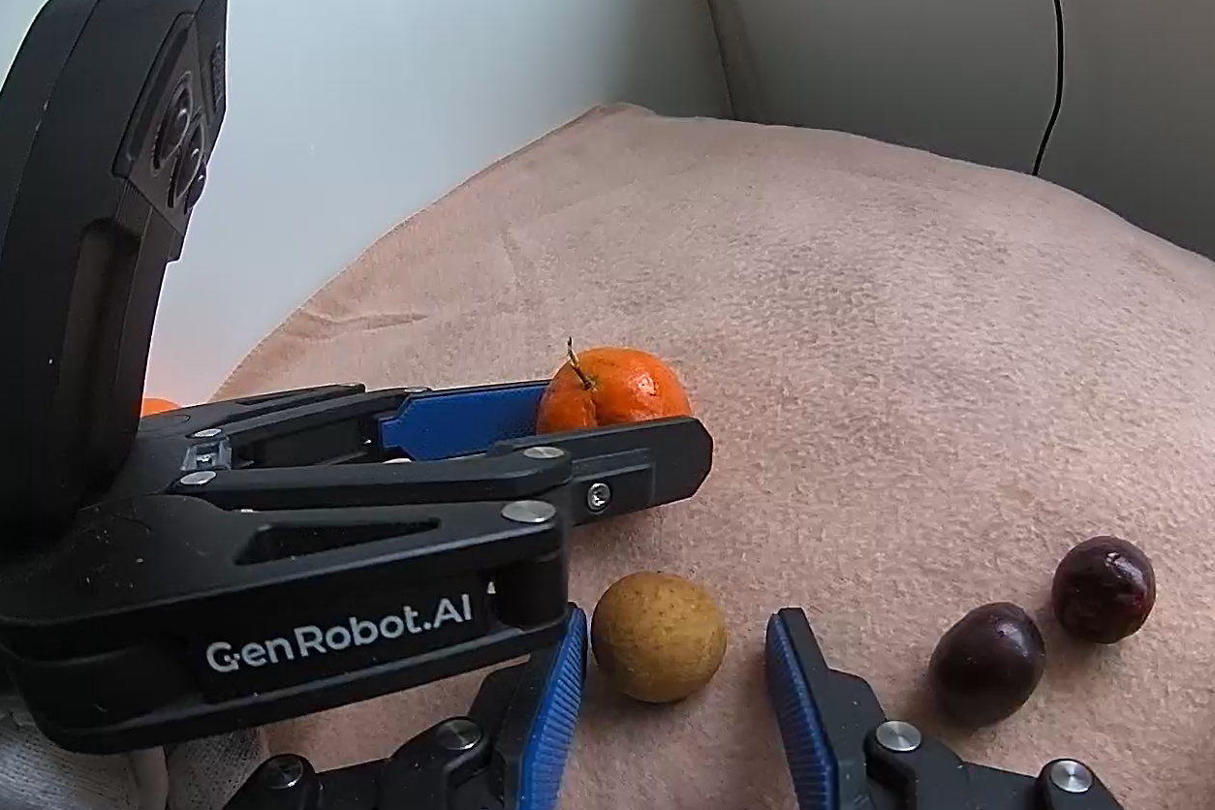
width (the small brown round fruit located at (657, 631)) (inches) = 1.0
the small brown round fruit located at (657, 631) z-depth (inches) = 4.3
